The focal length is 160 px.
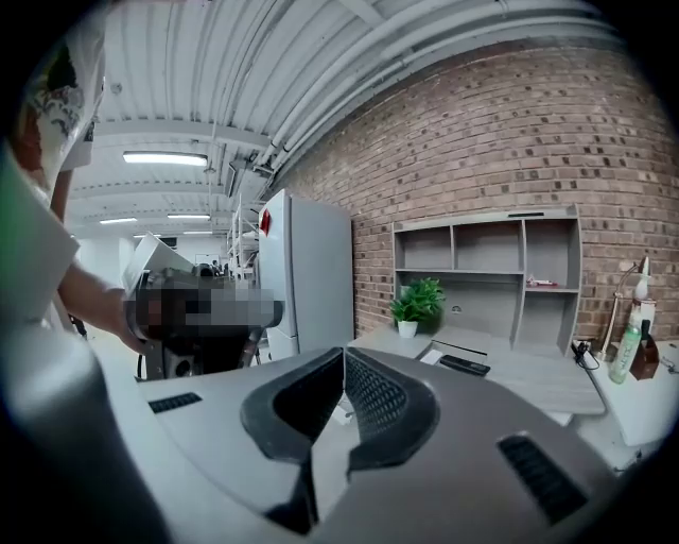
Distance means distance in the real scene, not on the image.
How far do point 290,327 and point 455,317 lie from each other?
94.1 centimetres

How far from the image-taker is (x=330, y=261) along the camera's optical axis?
1.09 metres

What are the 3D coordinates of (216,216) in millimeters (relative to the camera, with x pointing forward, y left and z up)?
(3745, 3579, 1549)

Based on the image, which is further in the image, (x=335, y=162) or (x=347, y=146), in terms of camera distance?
(x=335, y=162)

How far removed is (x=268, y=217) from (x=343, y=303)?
0.80 m

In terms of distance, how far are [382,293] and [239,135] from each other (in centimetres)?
255.3

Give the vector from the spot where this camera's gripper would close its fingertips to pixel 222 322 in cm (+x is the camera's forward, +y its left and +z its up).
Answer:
(-0.1, 8.8, 1.3)

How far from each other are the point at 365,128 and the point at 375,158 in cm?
36.2

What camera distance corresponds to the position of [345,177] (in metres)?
1.31

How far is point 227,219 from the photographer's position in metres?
3.96

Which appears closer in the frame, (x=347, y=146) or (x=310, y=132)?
(x=347, y=146)

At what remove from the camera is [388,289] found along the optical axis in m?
1.09

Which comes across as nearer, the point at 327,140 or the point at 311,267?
the point at 311,267

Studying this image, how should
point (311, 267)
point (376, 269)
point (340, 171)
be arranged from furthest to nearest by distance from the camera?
1. point (340, 171)
2. point (376, 269)
3. point (311, 267)

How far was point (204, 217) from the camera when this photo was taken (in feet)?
11.62

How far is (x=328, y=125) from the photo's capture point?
54.79 inches

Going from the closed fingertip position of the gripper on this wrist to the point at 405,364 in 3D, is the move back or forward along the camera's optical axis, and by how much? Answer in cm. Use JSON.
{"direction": "back", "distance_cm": 2.8}

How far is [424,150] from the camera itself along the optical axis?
787 millimetres

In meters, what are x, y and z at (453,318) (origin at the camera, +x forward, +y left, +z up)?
(0.764, -0.606, -0.260)

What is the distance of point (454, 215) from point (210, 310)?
1.00 m

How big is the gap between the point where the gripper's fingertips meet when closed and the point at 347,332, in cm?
120.8

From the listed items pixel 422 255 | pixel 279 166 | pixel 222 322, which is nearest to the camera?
pixel 222 322

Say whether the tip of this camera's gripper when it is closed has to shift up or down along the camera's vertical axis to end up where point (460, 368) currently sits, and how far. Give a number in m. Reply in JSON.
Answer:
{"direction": "down", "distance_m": 0.277}

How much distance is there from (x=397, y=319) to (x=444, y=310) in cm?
31.7

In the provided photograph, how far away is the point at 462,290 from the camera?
0.73 m

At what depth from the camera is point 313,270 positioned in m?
1.00

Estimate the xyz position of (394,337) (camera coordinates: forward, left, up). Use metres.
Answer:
(0.765, -0.260, -0.339)
